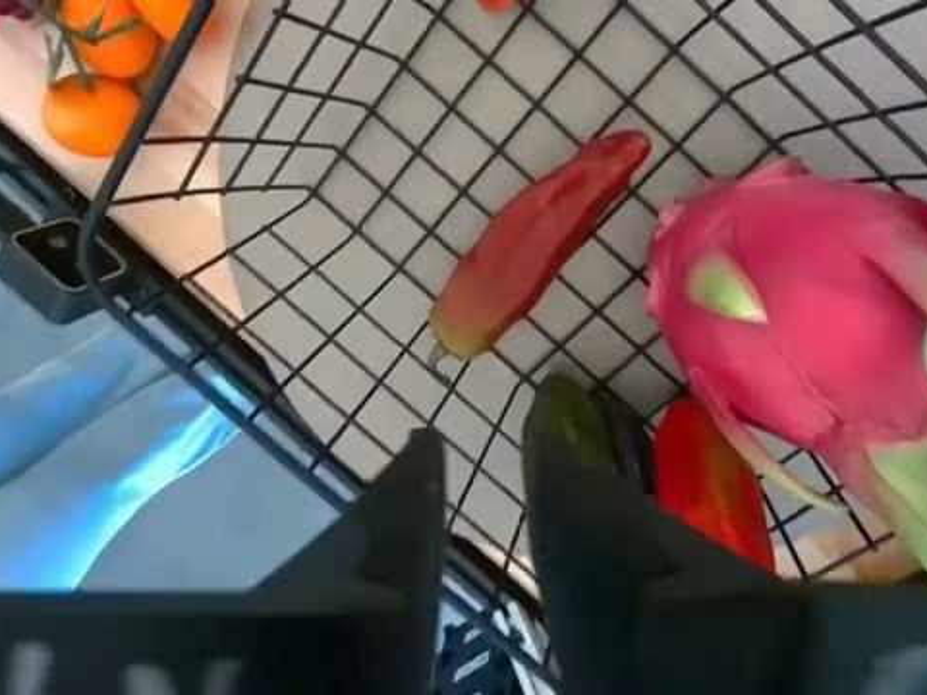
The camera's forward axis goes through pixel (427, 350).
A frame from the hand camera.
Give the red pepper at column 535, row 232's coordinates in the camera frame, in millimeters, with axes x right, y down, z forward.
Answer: 47, -49, 266
